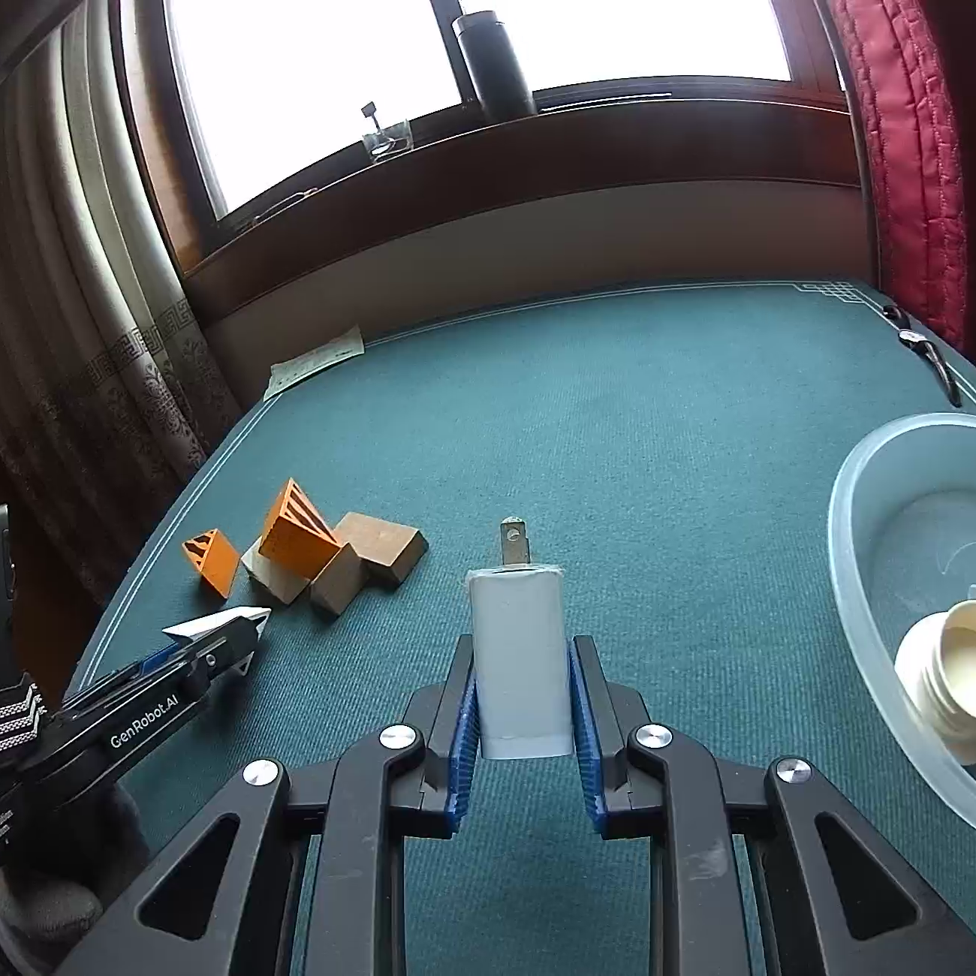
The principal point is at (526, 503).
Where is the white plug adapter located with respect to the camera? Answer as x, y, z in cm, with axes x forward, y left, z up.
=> (10.0, 0.2, -3.0)
